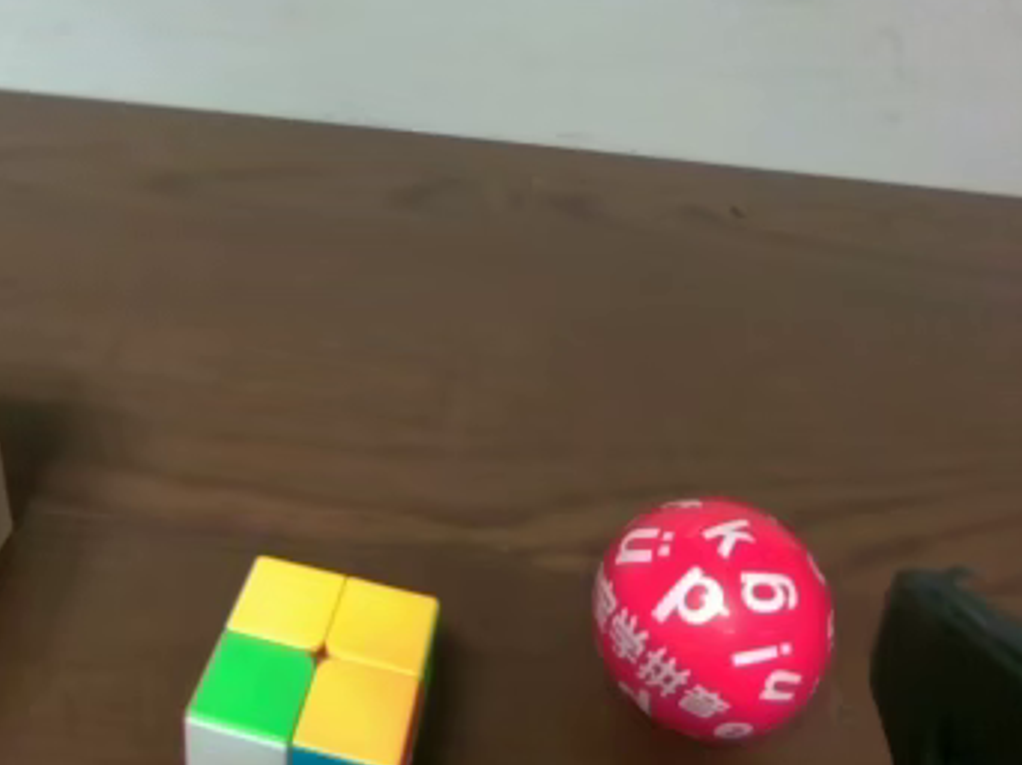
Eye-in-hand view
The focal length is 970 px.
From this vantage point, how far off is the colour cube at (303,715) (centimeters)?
21.2 cm
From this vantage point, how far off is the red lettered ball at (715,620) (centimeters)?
24.1 cm
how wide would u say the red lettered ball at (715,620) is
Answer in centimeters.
5.9 cm
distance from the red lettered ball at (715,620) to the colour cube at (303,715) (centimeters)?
10.4 cm
